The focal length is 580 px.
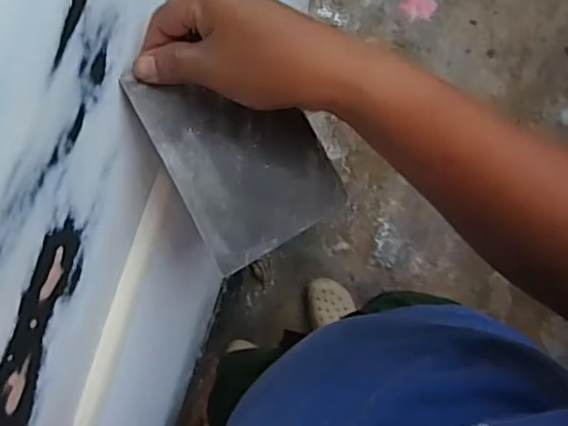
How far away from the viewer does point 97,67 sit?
0.342 metres

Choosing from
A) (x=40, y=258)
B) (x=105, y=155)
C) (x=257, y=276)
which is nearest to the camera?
(x=40, y=258)

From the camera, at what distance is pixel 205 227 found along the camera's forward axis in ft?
1.150

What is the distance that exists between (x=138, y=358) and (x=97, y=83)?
0.195 meters

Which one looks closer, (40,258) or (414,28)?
(40,258)

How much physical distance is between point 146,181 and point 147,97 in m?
0.068

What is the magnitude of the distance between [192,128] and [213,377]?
106.4cm

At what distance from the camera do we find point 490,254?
1.259 feet

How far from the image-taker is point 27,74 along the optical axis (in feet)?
0.955

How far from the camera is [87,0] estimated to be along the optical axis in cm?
32.3

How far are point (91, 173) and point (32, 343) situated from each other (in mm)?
105

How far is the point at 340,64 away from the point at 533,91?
1.433 m

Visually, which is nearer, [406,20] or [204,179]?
[204,179]

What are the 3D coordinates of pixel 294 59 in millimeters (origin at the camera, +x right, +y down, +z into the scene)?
(6, -85, 319)

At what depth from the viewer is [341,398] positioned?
0.372m

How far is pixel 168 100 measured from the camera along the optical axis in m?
0.365

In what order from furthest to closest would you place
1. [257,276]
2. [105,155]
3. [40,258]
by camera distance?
[257,276], [105,155], [40,258]

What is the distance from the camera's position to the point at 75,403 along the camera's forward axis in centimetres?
37.5

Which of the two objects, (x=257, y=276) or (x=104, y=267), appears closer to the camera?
(x=104, y=267)

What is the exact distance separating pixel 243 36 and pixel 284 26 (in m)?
0.024

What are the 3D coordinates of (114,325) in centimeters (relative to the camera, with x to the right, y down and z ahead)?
(-11.6, 7.7, 39.4)

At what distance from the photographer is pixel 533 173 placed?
1.050 ft

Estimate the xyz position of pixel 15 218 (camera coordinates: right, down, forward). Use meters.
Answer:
(-0.140, 0.003, 0.301)
